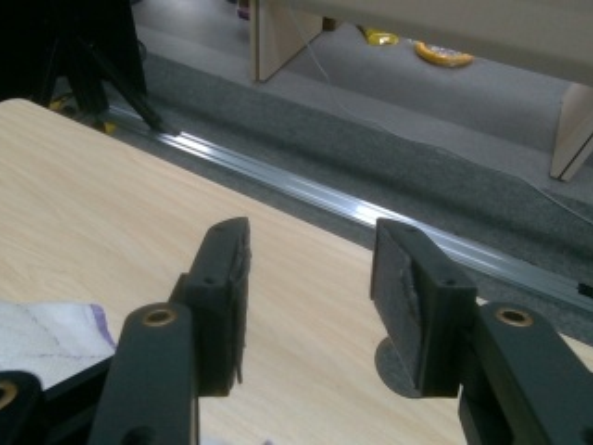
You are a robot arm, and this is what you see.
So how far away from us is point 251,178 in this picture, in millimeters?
around 1326 millimeters
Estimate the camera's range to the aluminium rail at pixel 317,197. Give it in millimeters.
around 1271 millimeters
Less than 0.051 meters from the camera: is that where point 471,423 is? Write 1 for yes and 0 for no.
0
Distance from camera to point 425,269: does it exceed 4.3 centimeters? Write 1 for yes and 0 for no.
1
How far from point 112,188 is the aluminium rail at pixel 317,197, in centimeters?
around 90.9 centimeters
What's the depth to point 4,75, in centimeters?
around 113.4 centimeters
